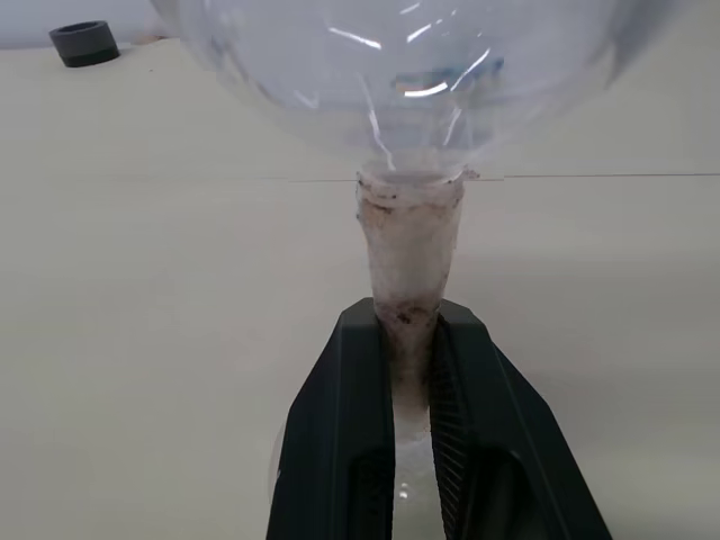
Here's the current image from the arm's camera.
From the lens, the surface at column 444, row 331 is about 78 millimeters away.
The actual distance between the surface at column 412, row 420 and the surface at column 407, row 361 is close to 17 millimeters.
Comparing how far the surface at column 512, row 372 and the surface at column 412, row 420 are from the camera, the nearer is the surface at column 512, row 372.
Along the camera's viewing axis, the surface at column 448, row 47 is 72 millimeters out.
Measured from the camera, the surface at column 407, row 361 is 81 millimeters away.
